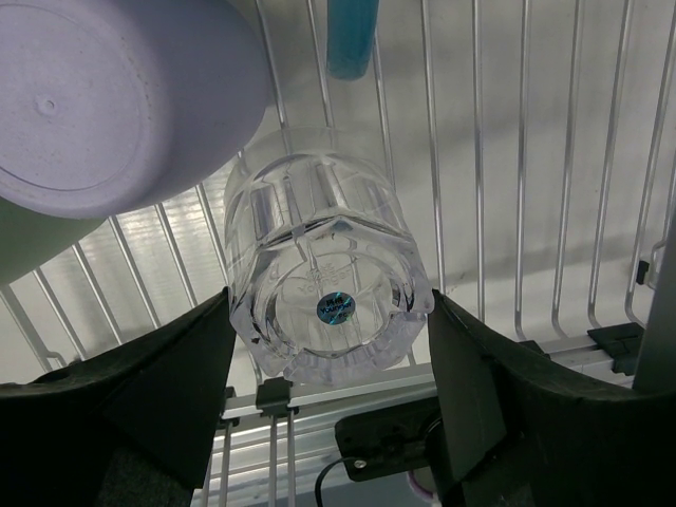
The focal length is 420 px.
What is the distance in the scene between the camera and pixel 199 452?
0.089 meters

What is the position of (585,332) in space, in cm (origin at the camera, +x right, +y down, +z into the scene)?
(18.7, 6.3, 32.2)

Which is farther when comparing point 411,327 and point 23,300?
point 23,300

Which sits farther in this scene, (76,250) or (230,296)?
(76,250)

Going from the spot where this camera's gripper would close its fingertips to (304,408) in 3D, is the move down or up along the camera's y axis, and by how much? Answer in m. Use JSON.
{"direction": "down", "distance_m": 0.107}

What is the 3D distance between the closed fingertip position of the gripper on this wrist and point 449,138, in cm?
14.3

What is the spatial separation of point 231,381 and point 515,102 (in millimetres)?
219

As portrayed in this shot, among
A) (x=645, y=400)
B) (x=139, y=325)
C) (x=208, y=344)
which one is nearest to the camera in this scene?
(x=645, y=400)

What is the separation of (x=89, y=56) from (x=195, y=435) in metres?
0.081

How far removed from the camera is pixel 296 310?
13.0 cm

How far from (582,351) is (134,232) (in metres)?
0.277

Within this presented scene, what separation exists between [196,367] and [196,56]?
7.2 centimetres

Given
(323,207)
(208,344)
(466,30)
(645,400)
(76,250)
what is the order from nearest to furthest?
(645,400) < (208,344) < (323,207) < (466,30) < (76,250)

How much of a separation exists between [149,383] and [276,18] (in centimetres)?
19.1

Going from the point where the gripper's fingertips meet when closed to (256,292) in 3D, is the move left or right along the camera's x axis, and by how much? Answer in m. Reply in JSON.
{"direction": "left", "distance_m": 0.022}

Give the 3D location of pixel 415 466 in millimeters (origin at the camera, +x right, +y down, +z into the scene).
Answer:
(61, 191, 367)

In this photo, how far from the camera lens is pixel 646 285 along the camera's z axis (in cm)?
29.5

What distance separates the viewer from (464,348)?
94mm

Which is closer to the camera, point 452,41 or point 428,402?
point 428,402

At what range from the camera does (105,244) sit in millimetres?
259

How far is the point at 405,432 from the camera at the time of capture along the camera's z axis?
13.54 inches

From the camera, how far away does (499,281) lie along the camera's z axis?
0.296m

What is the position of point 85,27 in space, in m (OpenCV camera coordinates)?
(-0.052, -0.044, 0.081)

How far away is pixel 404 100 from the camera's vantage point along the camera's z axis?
233 millimetres

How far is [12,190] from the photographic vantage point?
0.309 feet

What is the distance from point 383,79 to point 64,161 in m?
0.175

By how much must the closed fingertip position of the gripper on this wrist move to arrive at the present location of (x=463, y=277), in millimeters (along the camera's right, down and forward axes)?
(87, 0, 142)
